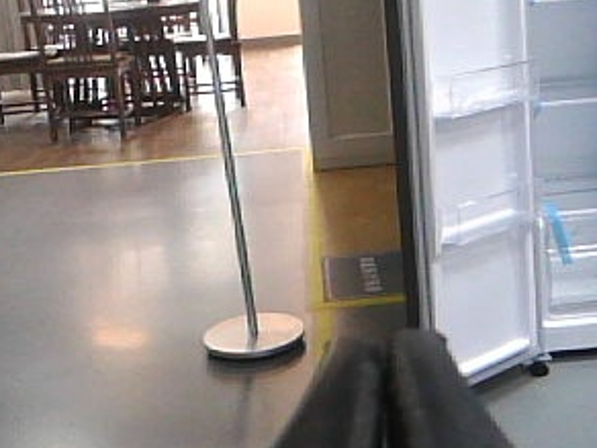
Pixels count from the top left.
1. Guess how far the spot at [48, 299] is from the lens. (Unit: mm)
3382mm
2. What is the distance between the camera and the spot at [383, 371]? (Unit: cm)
10.5cm
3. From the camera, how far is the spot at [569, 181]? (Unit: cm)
278.7cm
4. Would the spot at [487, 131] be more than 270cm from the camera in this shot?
No
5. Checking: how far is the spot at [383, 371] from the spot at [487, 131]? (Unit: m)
2.087m
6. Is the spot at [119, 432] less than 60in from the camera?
No
